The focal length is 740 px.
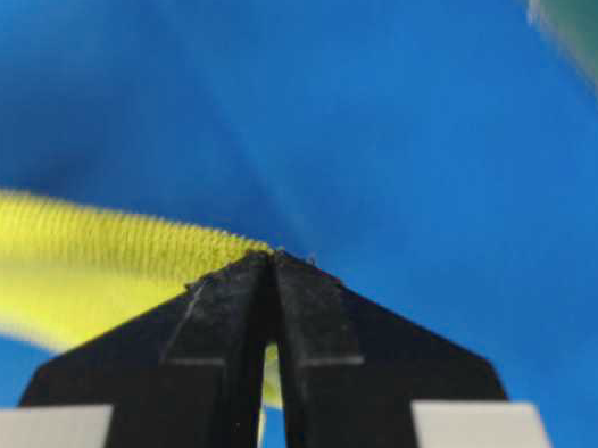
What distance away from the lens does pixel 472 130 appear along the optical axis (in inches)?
14.38

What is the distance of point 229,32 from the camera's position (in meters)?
0.380

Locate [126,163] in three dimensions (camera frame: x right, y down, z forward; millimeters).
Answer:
(-84, -30, 358)

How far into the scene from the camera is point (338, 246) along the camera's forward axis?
345 millimetres

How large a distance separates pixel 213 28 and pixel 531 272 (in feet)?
0.650

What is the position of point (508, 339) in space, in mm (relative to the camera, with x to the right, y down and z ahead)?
(94, 52, 333)

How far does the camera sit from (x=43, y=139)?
1.188 ft

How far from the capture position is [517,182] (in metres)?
0.357

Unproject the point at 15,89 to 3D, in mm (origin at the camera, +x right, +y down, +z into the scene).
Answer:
(-143, -68, 370)

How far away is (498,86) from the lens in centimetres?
37.3

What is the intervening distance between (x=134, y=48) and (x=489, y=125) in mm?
182

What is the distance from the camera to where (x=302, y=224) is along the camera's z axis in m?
0.348

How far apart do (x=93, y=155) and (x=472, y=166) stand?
184mm

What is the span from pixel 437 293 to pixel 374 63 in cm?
12.2

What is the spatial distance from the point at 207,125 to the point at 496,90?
0.145 metres

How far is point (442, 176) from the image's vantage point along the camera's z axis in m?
0.357

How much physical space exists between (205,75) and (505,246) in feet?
0.553

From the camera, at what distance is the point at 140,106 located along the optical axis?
367 mm
